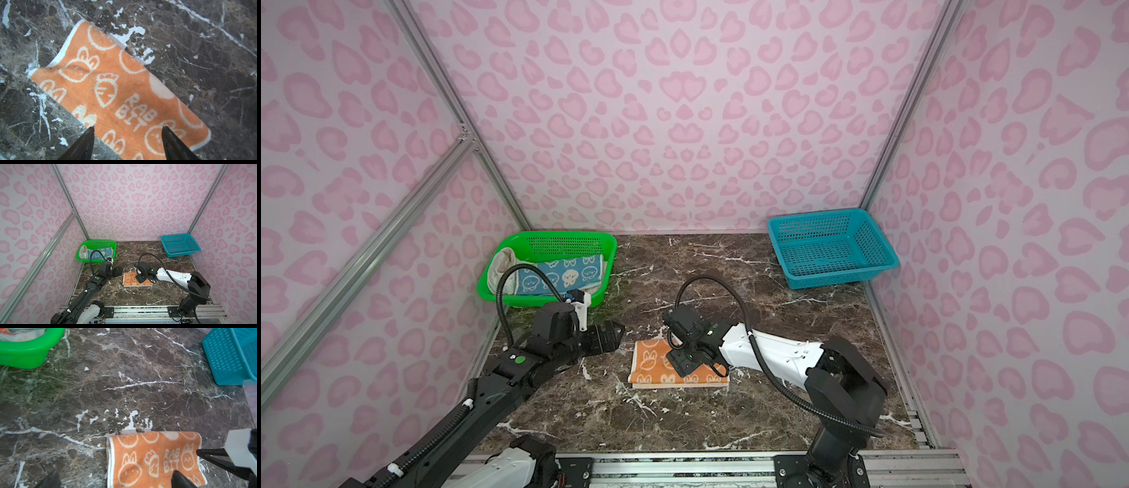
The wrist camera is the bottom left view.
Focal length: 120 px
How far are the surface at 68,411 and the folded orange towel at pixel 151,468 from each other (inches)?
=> Around 8.2 inches.
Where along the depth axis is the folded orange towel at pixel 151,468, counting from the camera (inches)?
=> Estimated at 10.1 inches.
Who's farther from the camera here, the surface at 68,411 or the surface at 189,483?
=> The surface at 68,411.
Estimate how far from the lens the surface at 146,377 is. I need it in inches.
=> Roughly 13.4 inches from the viewpoint.
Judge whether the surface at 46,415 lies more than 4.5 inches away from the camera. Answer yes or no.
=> Yes
